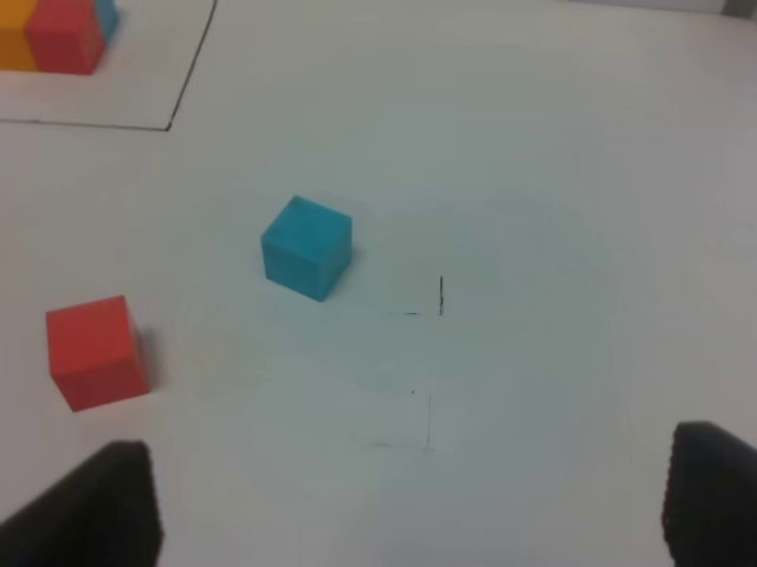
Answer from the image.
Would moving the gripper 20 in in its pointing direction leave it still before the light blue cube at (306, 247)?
No
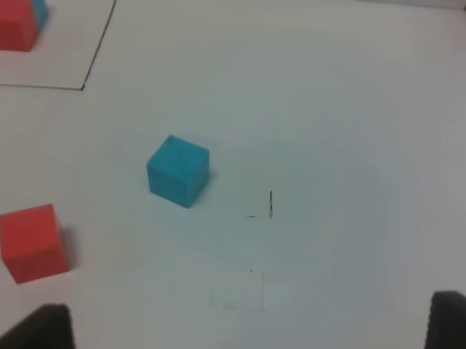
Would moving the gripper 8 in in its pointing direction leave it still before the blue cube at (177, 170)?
Yes
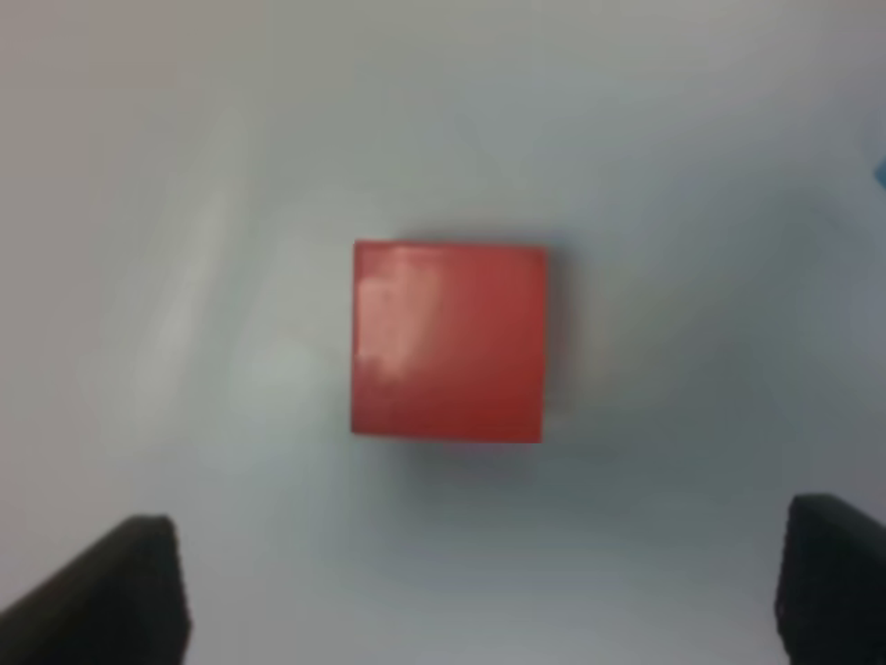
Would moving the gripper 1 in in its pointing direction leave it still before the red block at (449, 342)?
Yes
